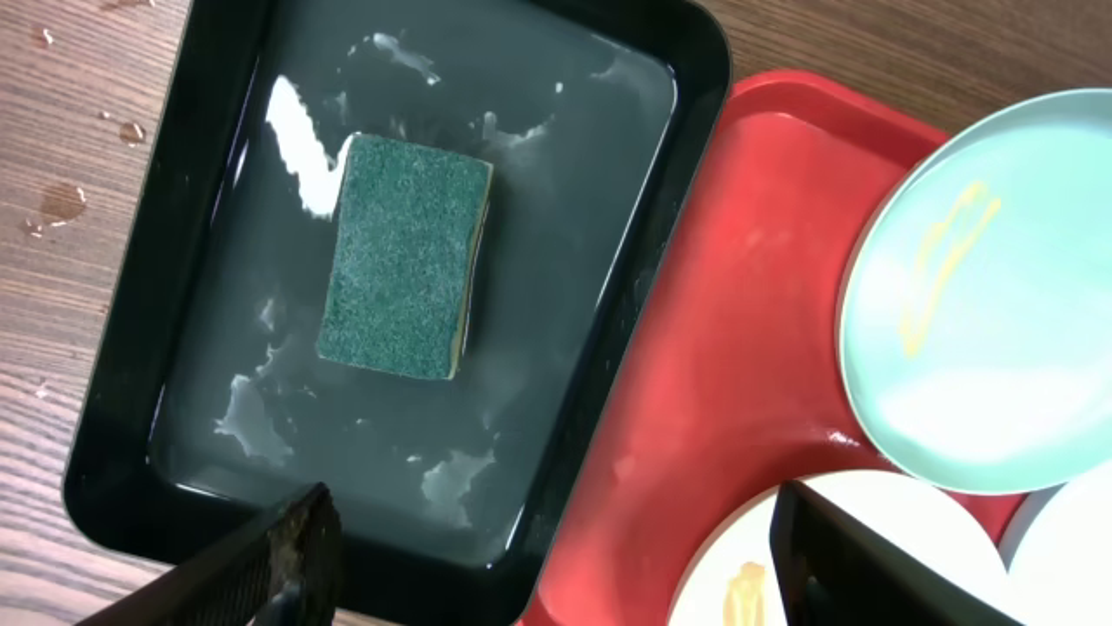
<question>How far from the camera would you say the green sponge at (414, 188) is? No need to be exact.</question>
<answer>0.22 m</answer>
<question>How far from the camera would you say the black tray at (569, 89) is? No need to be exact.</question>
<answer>0.24 m</answer>
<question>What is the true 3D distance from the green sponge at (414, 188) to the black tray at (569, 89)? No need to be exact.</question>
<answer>0.08 m</answer>
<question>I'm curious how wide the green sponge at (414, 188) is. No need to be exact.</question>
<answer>0.05 m</answer>
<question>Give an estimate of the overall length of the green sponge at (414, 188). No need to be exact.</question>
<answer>0.09 m</answer>
